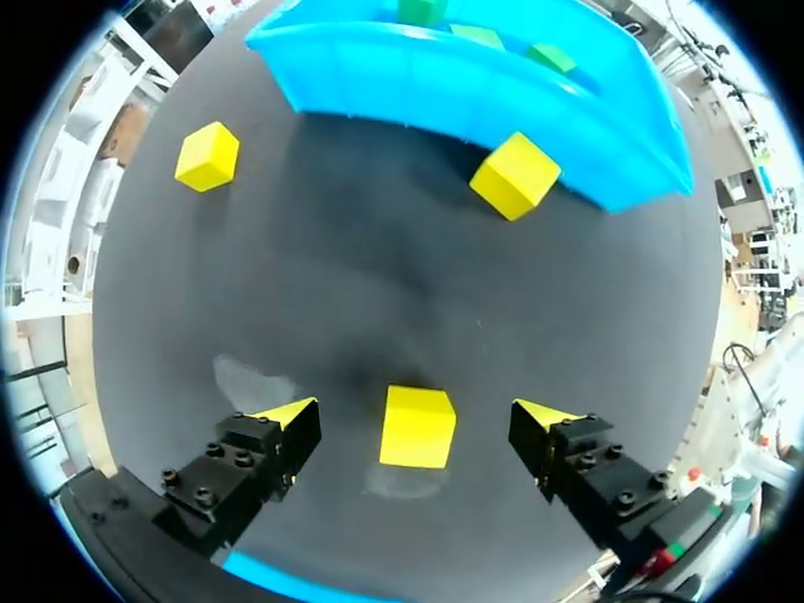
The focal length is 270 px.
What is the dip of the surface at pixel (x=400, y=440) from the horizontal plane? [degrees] around 2°
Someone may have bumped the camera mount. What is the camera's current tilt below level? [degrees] around 89°
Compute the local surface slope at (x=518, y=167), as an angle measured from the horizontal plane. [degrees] around 2°
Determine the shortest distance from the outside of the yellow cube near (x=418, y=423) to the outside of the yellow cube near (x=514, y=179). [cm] around 9 cm
